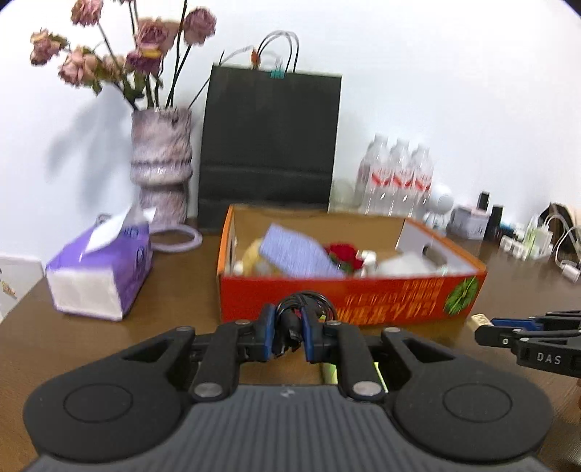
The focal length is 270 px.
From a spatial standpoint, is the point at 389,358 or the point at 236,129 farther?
the point at 236,129

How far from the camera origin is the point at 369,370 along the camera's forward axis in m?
0.07

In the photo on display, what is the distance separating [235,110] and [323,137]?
174mm

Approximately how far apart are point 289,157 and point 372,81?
1.040ft

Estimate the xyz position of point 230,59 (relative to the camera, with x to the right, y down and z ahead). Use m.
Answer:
(-0.130, -0.407, 0.487)

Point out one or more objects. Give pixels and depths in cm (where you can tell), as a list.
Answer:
- orange cardboard box [349,294]: 25.5 cm
- coiled black cable [303,303]
- lavender cloth [296,252]: 30.1 cm
- counter [174,320]: 27.2 cm
- red flower [343,256]: 34.5 cm

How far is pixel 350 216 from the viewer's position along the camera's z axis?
472 millimetres

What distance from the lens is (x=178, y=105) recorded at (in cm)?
52.1

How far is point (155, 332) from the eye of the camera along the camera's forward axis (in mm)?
249

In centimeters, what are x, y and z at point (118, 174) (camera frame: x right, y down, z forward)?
(-41.7, -17.1, 55.7)

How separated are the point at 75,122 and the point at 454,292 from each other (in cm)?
86.2

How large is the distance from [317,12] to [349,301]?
64.4 cm

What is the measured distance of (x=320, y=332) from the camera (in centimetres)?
10.5

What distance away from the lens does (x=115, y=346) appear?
21.6 centimetres

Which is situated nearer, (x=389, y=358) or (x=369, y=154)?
(x=389, y=358)

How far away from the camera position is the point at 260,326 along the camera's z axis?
0.11 m

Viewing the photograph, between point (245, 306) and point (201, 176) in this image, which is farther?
point (201, 176)

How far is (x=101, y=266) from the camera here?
227mm
